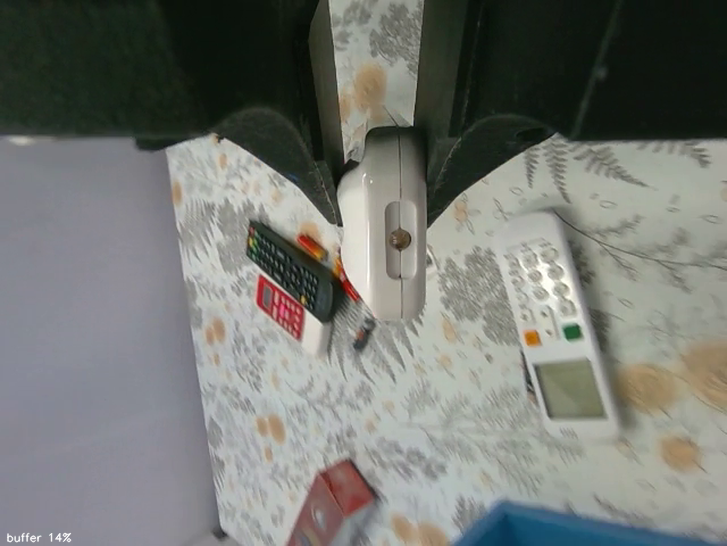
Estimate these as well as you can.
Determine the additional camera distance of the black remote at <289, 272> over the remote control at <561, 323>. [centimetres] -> 20.5
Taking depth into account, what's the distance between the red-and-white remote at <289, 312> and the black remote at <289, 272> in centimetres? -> 4.8
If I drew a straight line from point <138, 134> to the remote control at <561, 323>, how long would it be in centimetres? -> 27.3
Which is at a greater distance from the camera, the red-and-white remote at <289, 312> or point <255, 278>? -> point <255, 278>
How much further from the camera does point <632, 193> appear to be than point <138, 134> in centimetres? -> 21.8
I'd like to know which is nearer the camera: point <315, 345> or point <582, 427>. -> point <582, 427>
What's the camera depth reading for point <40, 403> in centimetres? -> 64.9
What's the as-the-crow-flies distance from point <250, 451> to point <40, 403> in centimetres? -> 31.9
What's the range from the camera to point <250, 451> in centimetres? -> 64.9
